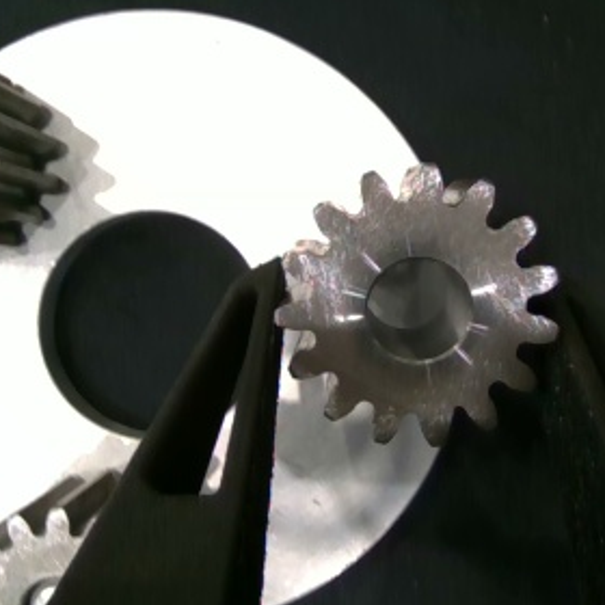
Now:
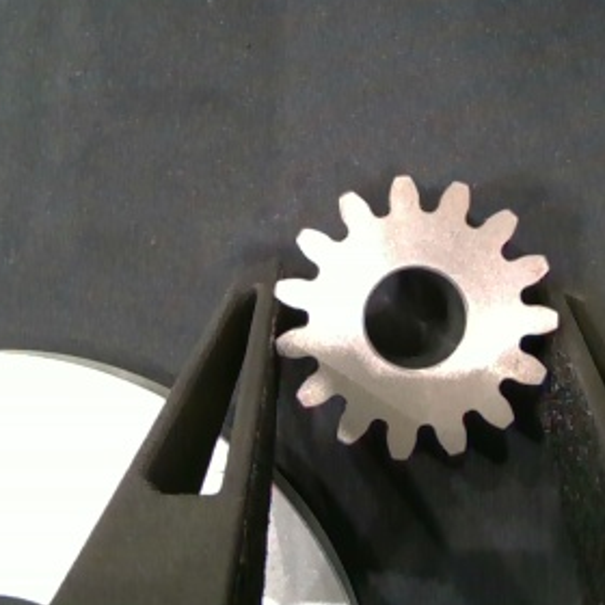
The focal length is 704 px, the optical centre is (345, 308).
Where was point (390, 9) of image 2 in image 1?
out of view
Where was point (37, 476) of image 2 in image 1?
[160, 131]
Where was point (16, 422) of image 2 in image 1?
[142, 86]
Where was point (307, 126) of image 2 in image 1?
out of view
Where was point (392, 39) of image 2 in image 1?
out of view
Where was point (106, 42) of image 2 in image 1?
out of view
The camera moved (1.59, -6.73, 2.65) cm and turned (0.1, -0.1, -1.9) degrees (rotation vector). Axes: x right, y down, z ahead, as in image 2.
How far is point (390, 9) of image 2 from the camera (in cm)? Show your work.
In image 1: out of view, so can't triangulate
Depth by eye ≈ 12.6 cm
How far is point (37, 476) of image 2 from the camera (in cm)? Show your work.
In image 1: (160, 131)
Lens distortion: small
Without the rotation = (160, 131) rotated by (-0.1, 0.1, 1.9) degrees = (167, 126)
Shift in y = 126 − 476 = -350 px
Pixels from centre = 126 − 308 = -182 px
Depth = (focal length × move down − pixels from centre × move ahead) ÷ shift = (704 × (-6.73) − (-182) × 2.65) ÷ (-350) = (-4737.92 − (-482.3)) ÷ (-350) = -4255.62 ÷ (-350) = 12.2 cm
